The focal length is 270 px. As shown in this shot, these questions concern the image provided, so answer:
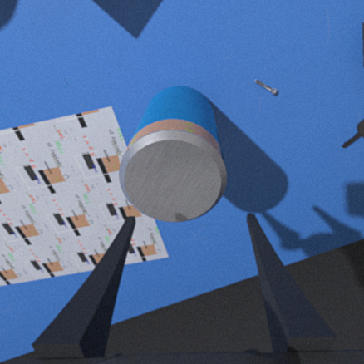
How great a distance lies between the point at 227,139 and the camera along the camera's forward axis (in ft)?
0.908

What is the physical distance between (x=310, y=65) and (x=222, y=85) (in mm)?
82

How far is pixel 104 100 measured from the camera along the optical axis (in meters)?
0.260

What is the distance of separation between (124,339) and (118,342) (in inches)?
0.81

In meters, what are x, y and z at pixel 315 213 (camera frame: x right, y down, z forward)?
(0.167, 0.040, 0.324)

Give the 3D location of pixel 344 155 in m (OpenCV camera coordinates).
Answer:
(0.179, -0.029, 0.281)

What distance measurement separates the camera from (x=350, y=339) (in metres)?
0.479

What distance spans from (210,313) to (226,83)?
1.949 ft

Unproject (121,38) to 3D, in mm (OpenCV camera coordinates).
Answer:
(-50, -123, 232)

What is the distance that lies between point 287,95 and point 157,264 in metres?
0.271

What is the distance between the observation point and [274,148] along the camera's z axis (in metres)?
0.280

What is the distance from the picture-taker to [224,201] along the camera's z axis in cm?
31.8

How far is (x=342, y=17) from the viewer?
21.4 centimetres

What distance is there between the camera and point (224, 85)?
0.248 meters

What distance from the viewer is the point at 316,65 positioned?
0.771ft

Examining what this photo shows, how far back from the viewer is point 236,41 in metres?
0.228
